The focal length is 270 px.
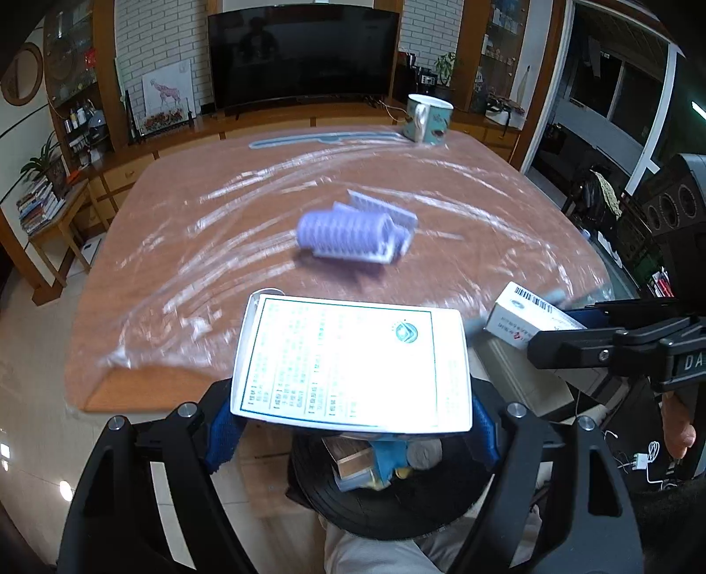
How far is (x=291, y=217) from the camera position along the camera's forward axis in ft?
0.89

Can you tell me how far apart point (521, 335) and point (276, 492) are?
48.5 cm

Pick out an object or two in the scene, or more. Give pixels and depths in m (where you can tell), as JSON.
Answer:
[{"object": "wooden table", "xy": [199, 230], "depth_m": 0.251}, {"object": "teal mug", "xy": [428, 119], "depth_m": 0.395}, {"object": "curled purple plastic tray", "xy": [353, 234], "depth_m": 0.192}, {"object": "long grey-blue strip", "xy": [318, 139], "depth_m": 0.408}, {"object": "black trash bin", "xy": [318, 495]}, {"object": "flat white medicine box", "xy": [353, 358], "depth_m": 0.087}]

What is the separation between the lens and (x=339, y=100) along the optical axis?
163.7 centimetres

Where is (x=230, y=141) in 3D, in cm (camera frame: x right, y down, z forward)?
(-21.9, -27.2, 40.9)

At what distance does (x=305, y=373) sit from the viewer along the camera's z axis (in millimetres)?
83

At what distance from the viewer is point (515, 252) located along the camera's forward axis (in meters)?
0.27

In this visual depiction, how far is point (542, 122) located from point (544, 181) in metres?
0.75

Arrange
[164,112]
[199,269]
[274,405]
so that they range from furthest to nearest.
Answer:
[164,112] > [199,269] > [274,405]

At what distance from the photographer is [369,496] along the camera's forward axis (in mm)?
318

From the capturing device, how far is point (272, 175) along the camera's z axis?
32.5 centimetres

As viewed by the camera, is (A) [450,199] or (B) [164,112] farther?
(B) [164,112]

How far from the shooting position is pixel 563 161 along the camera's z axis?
222.2cm

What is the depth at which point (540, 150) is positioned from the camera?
7.480ft

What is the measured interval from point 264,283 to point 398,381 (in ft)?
0.53

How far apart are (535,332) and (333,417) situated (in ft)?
0.35

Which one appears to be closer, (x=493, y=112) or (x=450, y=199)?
(x=450, y=199)

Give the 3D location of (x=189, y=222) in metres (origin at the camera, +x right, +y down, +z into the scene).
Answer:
(-0.180, -0.074, 0.259)
